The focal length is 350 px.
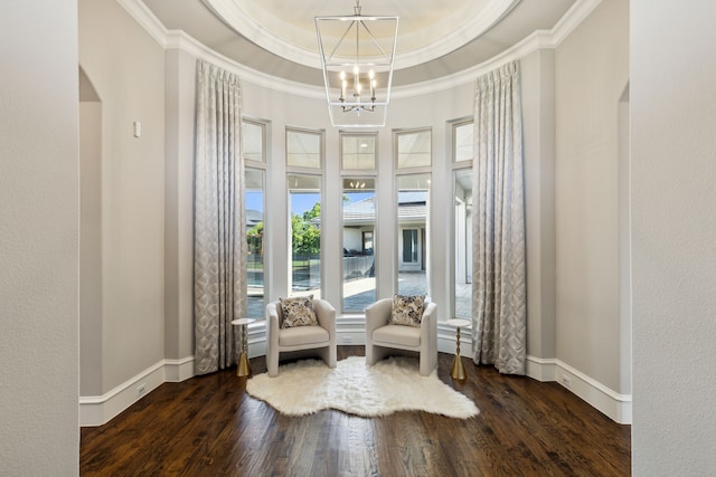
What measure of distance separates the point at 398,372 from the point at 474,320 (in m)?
1.15

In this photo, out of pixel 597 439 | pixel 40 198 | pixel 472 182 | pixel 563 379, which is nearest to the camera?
pixel 40 198

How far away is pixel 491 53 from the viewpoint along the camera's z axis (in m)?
4.14

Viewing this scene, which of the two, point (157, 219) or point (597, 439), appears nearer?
point (597, 439)

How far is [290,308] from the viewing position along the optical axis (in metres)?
4.34

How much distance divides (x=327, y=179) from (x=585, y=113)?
10.5 feet

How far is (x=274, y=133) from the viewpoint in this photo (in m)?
4.84

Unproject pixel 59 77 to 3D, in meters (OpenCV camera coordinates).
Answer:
(-0.89, -0.48, 1.05)

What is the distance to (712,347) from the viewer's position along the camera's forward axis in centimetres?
89

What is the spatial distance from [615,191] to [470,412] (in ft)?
7.32

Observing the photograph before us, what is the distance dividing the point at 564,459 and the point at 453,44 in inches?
162

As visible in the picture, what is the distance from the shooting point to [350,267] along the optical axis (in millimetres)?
5301

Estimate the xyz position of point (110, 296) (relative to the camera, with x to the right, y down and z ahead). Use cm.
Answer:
(-209, 49, 299)

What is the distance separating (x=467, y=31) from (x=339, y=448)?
425cm

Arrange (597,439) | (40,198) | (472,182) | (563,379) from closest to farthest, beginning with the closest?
1. (40,198)
2. (597,439)
3. (563,379)
4. (472,182)

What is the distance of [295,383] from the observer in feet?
11.9

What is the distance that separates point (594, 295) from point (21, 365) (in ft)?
12.4

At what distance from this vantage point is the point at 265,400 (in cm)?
329

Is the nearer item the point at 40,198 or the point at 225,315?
the point at 40,198

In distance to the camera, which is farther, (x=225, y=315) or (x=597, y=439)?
(x=225, y=315)

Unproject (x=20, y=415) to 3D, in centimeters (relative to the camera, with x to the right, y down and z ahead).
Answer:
(-86, 45, 90)

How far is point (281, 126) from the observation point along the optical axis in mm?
4895

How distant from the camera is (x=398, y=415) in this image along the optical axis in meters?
3.01
